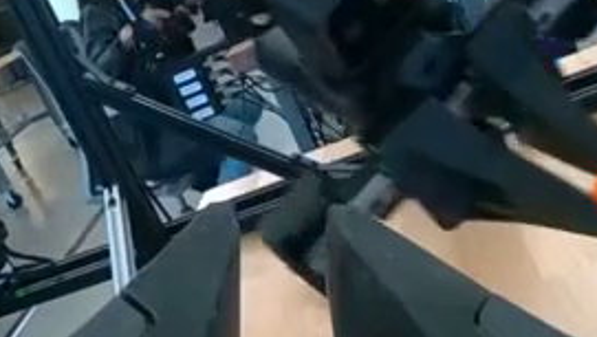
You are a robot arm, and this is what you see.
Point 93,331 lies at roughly 7cm from the camera.
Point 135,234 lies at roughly 81cm from the camera.
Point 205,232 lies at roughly 9cm from the camera.
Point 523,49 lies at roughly 27cm from the camera.
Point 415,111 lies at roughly 28cm from the camera.
